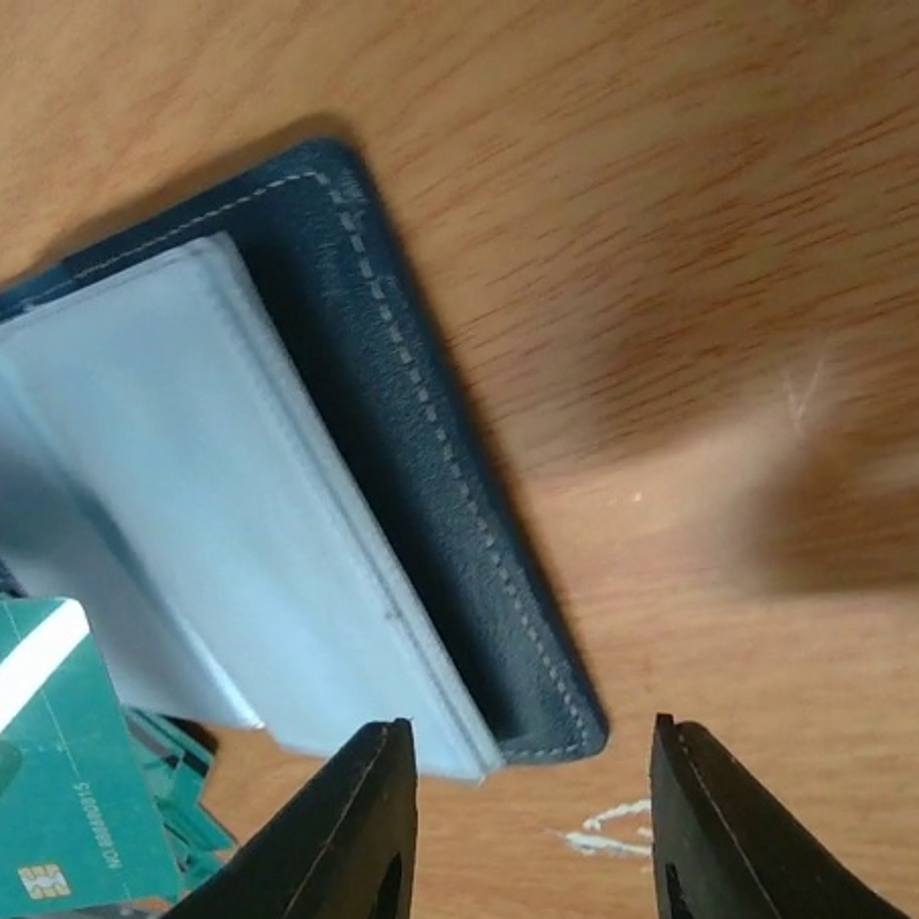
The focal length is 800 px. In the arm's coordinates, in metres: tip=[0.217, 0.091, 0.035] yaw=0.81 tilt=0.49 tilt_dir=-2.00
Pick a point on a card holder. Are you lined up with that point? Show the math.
Card holder: at (305, 222)
Going straight down, the gripper lands at: (625, 607)
Offset right in the picture ≈ -0.044 m
Offset up in the picture ≈ 0.052 m
Picture right, in the arm's axes = (cos(yaw), sin(yaw)) = (cos(0.81), sin(0.81)) = (0.689, 0.724)
Picture up, in the arm's axes = (-sin(yaw), cos(yaw)) = (-0.724, 0.689)
Move = offset right × picture right + offset up × picture up = -0.044 × (0.689, 0.724) + 0.052 × (-0.724, 0.689) = (-0.068, 0.004) m
Target = tip + move = (0.217, 0.091) + (-0.068, 0.004) = (0.149, 0.095) m
Length of the move = √((-0.068)² + 0.004²) = 0.068 m
Lined up (within 0.02 m)? 0.068 ≥ 0.02, so no
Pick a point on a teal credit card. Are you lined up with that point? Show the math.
Teal credit card: at (39, 820)
Going straight down, the gripper lands at: (625, 607)
Offset right in the picture ≈ -0.106 m
Offset up in the picture ≈ -0.067 m
Picture right, in the arm's axes = (cos(yaw), sin(yaw)) = (cos(0.81), sin(0.81)) = (0.689, 0.724)
Picture up, in the arm's axes = (-sin(yaw), cos(yaw)) = (-0.724, 0.689)
Move = offset right × picture right + offset up × picture up = -0.106 × (0.689, 0.724) + (-0.067) × (-0.724, 0.689) = (-0.025, -0.123) m
Target = tip + move = (0.217, 0.091) + (-0.025, -0.123) = (0.192, -0.032) m
Length of the move = √((-0.025)² + (-0.123)²) = 0.126 m
Lined up (within 0.02 m)? 0.126 ≥ 0.02, so no
